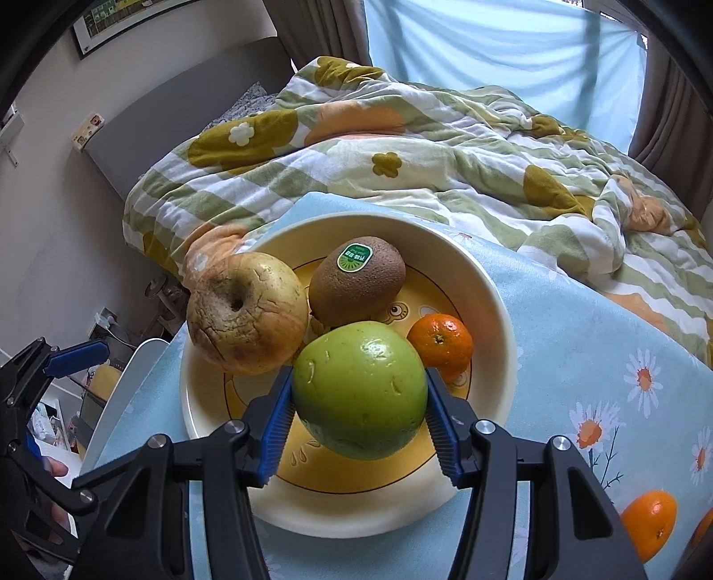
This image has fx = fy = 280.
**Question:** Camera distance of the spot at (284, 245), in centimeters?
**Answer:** 19.5 cm or so.

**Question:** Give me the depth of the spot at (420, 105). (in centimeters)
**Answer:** The spot at (420, 105) sits about 56.7 cm away.

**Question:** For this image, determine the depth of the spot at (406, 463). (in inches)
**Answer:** Close to 5.0 in.

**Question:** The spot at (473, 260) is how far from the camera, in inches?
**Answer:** The camera is 5.9 in from the spot at (473, 260).

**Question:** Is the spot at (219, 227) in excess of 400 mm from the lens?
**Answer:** yes

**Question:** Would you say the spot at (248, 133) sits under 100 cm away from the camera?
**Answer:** yes

